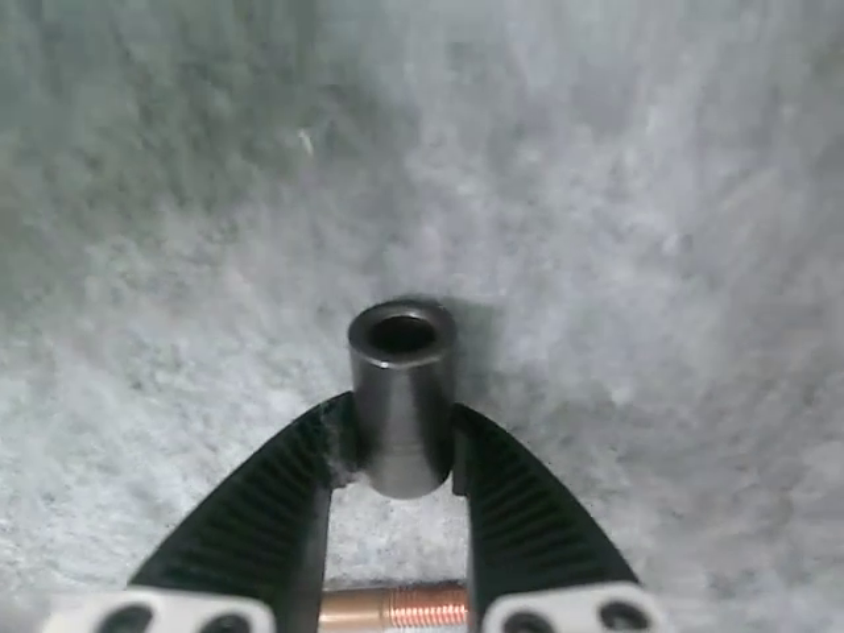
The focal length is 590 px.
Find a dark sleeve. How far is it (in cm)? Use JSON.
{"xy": [402, 383], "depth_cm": 9.6}
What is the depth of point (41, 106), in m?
0.099
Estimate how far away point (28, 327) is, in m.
0.125
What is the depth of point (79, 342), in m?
0.125
